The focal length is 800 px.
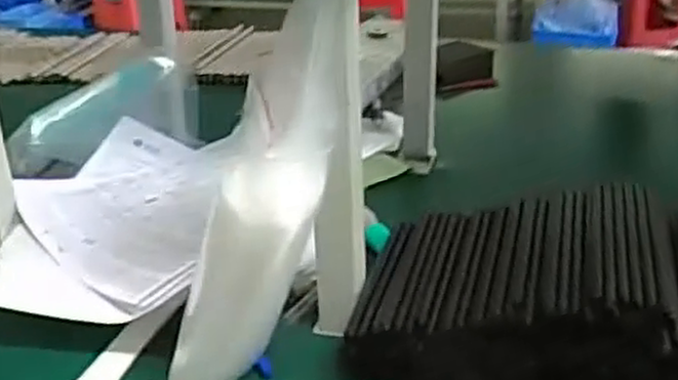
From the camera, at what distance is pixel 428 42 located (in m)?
0.847

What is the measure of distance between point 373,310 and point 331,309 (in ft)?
0.133

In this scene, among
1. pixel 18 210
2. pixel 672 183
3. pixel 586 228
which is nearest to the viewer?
pixel 586 228

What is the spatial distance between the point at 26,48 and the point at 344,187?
3.400ft

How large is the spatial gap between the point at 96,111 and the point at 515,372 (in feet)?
1.938

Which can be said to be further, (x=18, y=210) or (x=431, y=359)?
(x=18, y=210)

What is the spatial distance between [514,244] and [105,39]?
101.5 cm

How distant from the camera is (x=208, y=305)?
0.522 m

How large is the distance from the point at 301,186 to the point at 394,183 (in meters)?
0.406

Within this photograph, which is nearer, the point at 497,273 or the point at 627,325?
the point at 627,325

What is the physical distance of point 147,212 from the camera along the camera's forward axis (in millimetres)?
724

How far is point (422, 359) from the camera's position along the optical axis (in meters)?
0.545

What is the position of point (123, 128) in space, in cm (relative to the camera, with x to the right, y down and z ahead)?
(-22.7, -6.5, 84.9)

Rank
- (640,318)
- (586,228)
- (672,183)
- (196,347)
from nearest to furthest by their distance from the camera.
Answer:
(640,318) → (196,347) → (586,228) → (672,183)

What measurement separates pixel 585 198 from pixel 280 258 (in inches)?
10.81

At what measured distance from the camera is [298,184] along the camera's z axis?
476 mm

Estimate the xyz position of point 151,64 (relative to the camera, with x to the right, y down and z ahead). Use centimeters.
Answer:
(-21.6, -14.5, 93.1)

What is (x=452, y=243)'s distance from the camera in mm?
641

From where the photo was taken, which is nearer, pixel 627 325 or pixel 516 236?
pixel 627 325

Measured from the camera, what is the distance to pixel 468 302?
1.817 ft

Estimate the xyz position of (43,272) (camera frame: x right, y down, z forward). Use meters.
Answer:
(-0.235, 0.066, 0.643)

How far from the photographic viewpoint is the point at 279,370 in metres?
0.622

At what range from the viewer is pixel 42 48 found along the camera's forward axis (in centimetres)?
140.5
